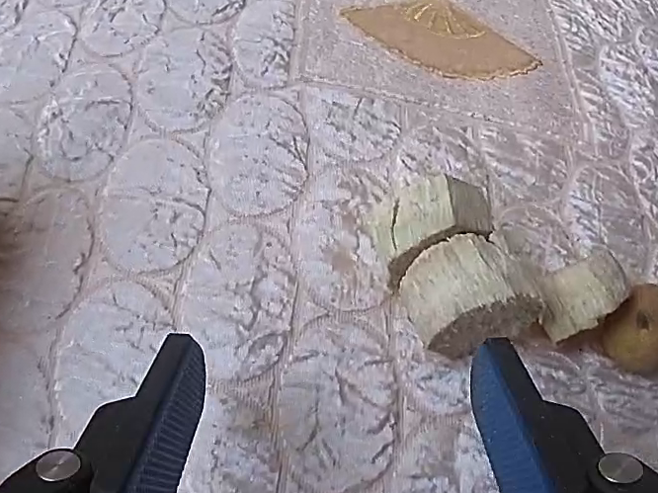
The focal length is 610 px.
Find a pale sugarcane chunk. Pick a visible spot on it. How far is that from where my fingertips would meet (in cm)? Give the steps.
Where the fingertips would meet: pixel (333, 366), depth: about 13.1 cm
Pale sugarcane chunk: pixel (460, 294), depth: about 13.5 cm
Forward = object depth - fingertip depth = 13.5 - 13.1 = 0.4 cm
Right of the fingertips: about 2.9 cm
Down from the fingertips: about -1.5 cm
Straight-line distance = sqrt(forward^2 + right^2 + down^2) = sqrt(0.4^2 + 2.9^2 + (-1.5)^2) = 3.3 cm
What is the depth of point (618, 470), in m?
0.07
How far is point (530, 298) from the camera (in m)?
0.14
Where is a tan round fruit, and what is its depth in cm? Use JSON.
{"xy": [641, 335], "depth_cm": 14.6}
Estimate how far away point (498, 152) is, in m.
0.19
